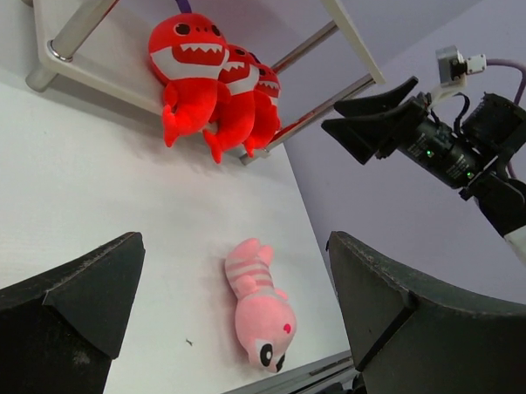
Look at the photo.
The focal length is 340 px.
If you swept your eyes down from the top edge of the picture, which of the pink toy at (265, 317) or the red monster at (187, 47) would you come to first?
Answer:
The red monster.
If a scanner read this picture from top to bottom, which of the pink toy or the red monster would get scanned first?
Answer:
The red monster.
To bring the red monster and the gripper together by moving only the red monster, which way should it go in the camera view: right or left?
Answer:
Right.
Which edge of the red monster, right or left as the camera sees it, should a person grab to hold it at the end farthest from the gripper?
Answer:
Left.
